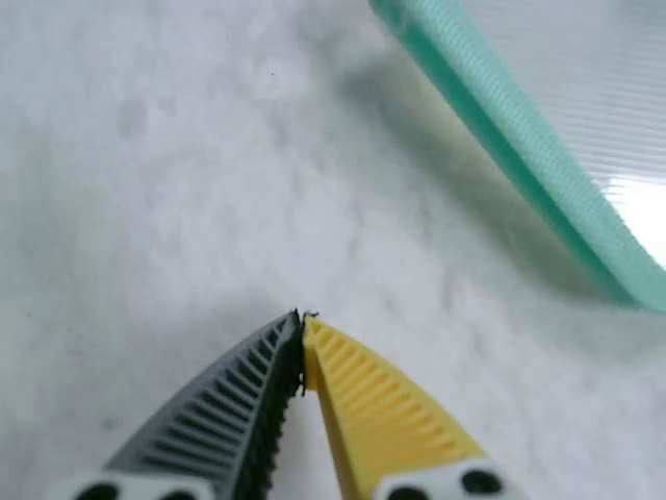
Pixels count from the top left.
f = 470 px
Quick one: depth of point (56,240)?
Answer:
Approx. 0.169 meters.
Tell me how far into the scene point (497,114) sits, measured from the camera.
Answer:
Approx. 0.136 meters.
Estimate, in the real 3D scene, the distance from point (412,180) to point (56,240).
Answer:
Approx. 0.128 meters.
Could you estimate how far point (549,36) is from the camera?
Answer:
Approx. 0.160 meters.
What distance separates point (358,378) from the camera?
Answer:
Approx. 0.106 meters.
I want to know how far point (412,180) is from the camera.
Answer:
Approx. 0.164 meters.
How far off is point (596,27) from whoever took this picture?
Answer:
Approx. 0.159 meters.
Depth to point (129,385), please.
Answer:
Approx. 0.160 meters.
